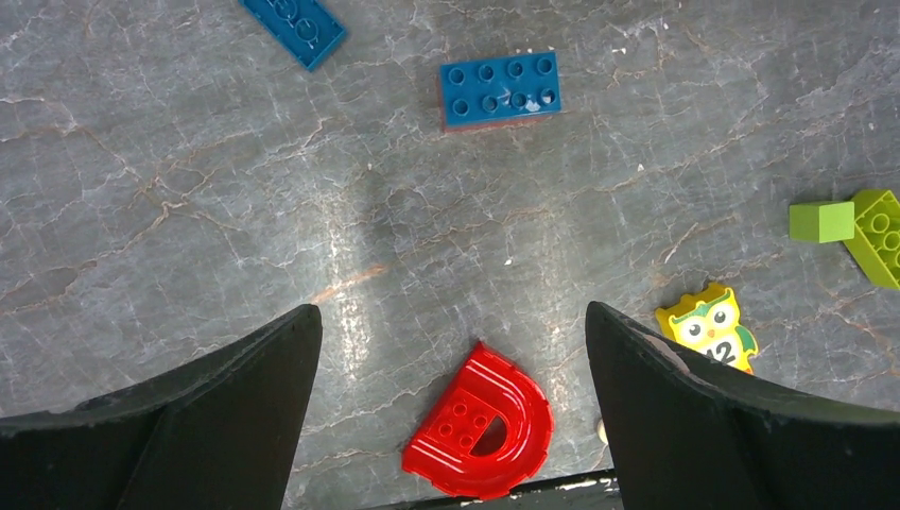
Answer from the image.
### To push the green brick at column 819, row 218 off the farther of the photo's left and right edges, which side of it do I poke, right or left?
right

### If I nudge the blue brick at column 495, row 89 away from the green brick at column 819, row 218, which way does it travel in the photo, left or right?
left

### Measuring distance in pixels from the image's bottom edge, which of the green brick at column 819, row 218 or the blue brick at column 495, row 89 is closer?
the green brick

